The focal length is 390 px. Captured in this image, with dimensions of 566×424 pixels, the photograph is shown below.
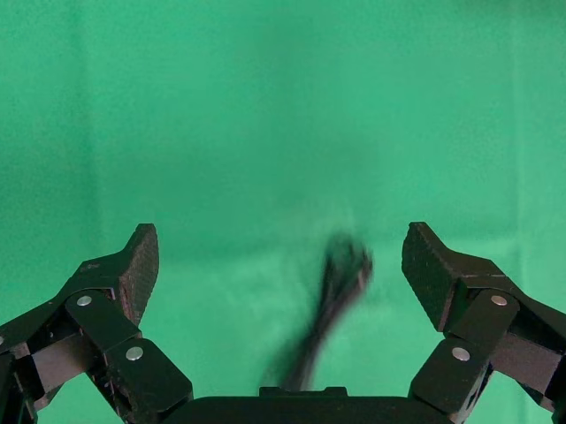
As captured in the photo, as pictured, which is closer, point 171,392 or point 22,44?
point 171,392

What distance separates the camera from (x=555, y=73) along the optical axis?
1.134ft

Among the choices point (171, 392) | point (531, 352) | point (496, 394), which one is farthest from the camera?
point (496, 394)

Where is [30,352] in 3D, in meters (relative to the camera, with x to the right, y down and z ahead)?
(-0.058, 0.032, 0.084)

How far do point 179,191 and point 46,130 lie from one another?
0.356 ft

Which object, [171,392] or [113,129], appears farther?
[113,129]

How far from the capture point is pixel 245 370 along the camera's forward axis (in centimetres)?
30.8

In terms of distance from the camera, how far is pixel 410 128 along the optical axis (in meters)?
0.327

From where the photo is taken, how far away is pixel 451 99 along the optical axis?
33.2 cm

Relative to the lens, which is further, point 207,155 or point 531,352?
point 207,155

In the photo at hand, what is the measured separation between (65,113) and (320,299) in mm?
245

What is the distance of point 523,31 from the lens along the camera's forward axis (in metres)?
0.341

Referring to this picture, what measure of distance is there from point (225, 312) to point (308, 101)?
0.596 feet

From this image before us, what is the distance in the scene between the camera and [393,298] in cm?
32.8

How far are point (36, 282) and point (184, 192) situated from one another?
13.0 cm

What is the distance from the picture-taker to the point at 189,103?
0.295 meters

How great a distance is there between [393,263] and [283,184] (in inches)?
4.50

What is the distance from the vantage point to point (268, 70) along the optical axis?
0.306 metres

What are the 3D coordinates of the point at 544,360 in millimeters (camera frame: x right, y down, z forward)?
(63, 36, 96)

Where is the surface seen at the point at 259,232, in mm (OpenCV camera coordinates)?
(-19, 17, 310)

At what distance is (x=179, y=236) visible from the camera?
299 mm

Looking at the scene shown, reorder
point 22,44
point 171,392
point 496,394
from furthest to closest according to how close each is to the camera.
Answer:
point 496,394 > point 22,44 > point 171,392

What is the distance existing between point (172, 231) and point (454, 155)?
0.242 meters
